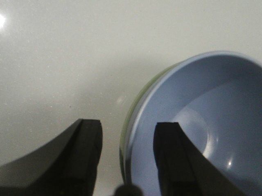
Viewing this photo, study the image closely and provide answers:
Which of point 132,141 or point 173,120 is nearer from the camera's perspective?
point 132,141

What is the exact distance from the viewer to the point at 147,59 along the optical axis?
20.1 centimetres

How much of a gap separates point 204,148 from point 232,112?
0.040m

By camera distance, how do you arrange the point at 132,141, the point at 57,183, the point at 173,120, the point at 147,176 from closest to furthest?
the point at 57,183 → the point at 132,141 → the point at 147,176 → the point at 173,120

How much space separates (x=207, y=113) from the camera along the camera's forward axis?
0.180 meters

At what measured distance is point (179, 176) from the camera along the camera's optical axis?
73 mm

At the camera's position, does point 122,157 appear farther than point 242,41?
No

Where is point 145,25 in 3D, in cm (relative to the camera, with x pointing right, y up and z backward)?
(1.4, 6.3, -20.2)

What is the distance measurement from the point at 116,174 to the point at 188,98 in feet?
0.321

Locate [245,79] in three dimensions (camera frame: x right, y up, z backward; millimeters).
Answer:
(88, 8, -156)

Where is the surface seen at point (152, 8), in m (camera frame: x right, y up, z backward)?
(0.021, 0.081, -0.204)

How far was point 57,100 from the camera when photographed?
0.185m

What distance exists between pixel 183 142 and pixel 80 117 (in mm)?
118

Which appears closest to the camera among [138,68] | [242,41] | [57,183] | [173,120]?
[57,183]

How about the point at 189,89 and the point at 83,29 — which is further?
the point at 83,29

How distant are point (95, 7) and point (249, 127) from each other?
0.577 feet

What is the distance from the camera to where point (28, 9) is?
184 mm

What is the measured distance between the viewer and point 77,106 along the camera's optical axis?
18.7cm

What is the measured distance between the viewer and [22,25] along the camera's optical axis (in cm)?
18.3

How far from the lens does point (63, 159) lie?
0.256 ft

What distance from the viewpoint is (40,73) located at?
18.3 cm

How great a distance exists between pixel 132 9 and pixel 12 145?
0.549 feet

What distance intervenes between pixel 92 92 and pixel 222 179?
0.460 ft
